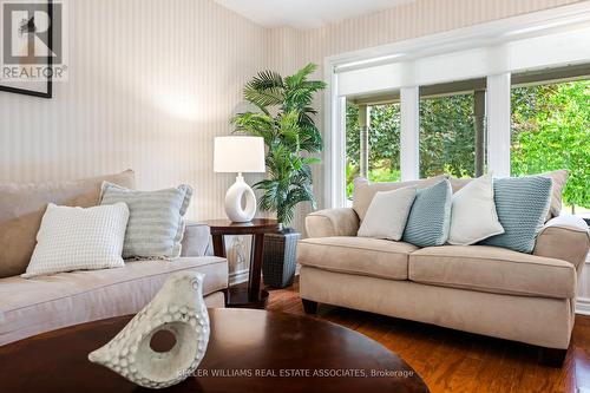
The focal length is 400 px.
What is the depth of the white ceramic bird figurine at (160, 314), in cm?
81.3
